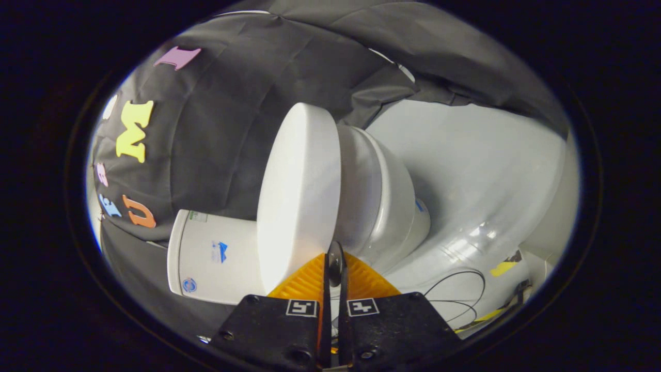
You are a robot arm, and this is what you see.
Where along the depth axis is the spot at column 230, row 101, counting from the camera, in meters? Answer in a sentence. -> The camera is separated from the spot at column 230, row 101 by 0.566 meters.
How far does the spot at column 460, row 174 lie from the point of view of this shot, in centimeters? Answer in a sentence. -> The camera is separated from the spot at column 460, row 174 by 38.0 centimeters.
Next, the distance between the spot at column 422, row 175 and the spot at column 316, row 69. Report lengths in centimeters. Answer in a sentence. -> The spot at column 422, row 175 and the spot at column 316, row 69 sit about 71.2 centimeters from each other.
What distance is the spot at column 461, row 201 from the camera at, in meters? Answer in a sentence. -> Along the camera's viewing axis, the spot at column 461, row 201 is 0.359 meters out.
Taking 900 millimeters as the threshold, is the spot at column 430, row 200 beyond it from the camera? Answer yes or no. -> No
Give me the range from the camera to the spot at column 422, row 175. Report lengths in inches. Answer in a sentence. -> From where the picture was taken, the spot at column 422, row 175 is about 19.3 inches away.
